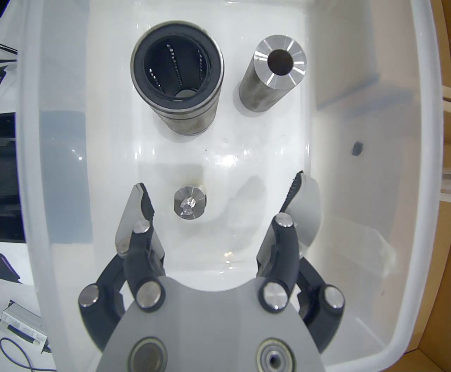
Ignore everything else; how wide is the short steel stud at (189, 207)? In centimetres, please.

2.4 cm

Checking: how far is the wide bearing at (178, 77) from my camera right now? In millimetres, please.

131 mm

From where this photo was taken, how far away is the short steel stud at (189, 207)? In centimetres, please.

11.9 cm

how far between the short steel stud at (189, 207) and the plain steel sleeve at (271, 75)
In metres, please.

0.107 m

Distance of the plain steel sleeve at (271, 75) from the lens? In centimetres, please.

11.2 cm

